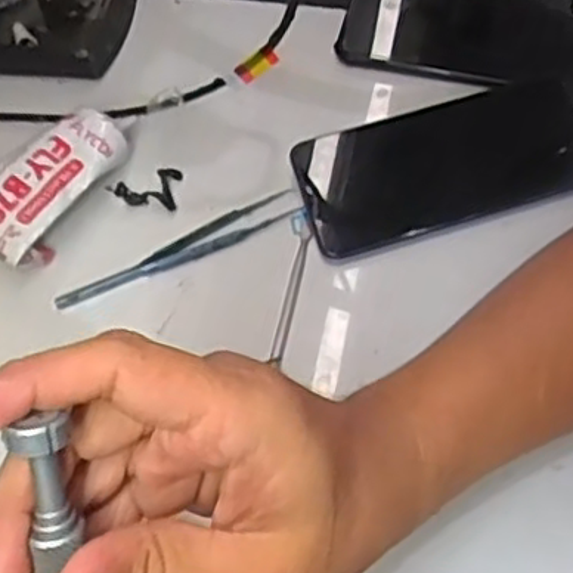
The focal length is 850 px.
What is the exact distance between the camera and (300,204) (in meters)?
0.465

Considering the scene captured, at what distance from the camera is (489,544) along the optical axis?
37.7cm

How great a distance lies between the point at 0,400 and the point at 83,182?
238 mm

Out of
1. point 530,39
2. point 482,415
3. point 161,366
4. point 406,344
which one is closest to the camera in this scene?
point 161,366

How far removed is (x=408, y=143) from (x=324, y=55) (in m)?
0.090

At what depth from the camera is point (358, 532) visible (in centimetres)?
27.6

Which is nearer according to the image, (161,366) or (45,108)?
(161,366)

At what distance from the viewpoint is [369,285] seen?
1.439 ft

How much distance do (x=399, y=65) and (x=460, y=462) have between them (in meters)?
0.279

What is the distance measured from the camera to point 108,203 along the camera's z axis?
0.483 meters

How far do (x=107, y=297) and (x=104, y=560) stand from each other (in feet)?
0.699

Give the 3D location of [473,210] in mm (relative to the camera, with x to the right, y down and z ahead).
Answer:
(103, -42, 456)

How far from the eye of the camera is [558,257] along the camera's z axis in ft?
1.200

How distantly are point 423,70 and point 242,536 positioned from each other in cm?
32.3

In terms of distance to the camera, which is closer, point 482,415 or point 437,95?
point 482,415

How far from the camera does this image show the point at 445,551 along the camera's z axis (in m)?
0.378

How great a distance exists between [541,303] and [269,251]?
0.164 metres

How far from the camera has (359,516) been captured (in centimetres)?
27.5

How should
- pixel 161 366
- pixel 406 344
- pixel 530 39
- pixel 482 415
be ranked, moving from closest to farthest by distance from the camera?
pixel 161 366, pixel 482 415, pixel 406 344, pixel 530 39

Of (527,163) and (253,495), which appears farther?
(527,163)

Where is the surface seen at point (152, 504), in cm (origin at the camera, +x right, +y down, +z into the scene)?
(-4.3, 7.1, 29.3)

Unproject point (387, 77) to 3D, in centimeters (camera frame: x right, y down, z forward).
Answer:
(6.2, -12.7, 50.6)

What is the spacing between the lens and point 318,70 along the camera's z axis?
51.6 cm
